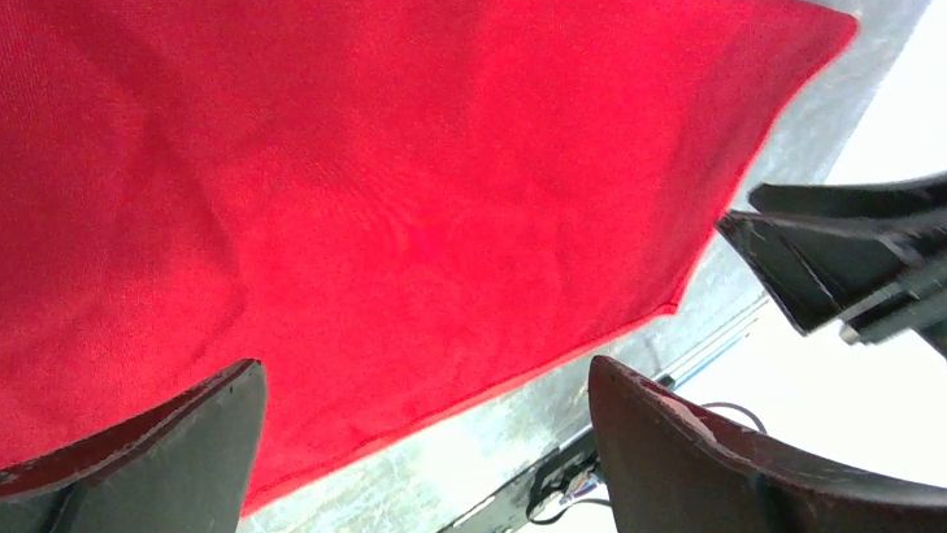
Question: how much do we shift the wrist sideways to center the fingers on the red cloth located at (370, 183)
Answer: Left: 18 mm

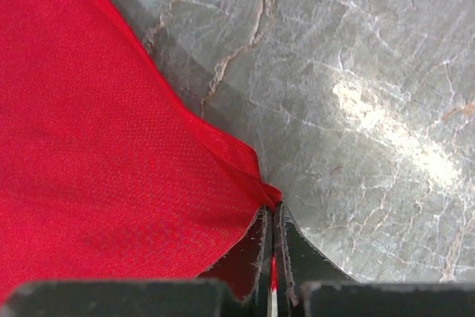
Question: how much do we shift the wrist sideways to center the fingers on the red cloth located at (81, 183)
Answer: Left: 77 mm

